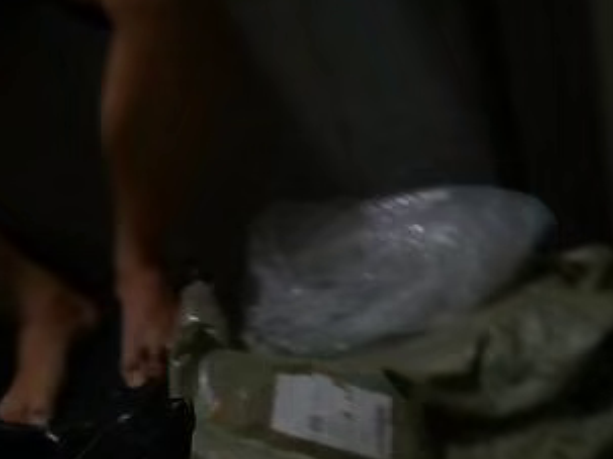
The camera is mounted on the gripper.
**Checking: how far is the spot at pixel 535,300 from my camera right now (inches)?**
Maybe 32.5 in.

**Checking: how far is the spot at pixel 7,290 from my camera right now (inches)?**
Maybe 39.8 in.

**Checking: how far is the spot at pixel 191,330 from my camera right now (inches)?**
Maybe 36.6 in.

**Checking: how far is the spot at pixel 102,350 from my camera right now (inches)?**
Maybe 40.9 in.

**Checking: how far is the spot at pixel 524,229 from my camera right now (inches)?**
Maybe 36.3 in.

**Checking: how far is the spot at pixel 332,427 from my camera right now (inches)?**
Maybe 30.2 in.

